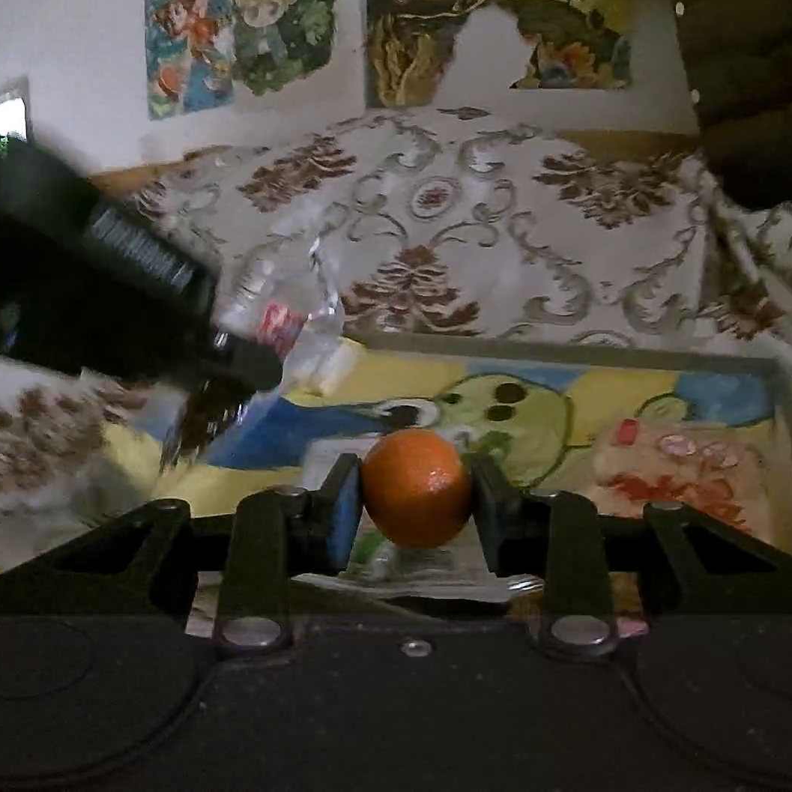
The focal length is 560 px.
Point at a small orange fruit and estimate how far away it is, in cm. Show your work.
Location: (416, 485)
Edges: (370, 514), (462, 463)
Span in pixels = √((462 − 370)² + (514 − 463)²) = 105 px
True span ≈ 2.5 cm
Depth = focal length × true span ÷ span in pixels = 560 × 2.5 ÷ 105 = 13.3 cm
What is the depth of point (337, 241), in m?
0.604
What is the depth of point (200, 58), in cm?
111.6
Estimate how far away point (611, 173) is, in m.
0.631
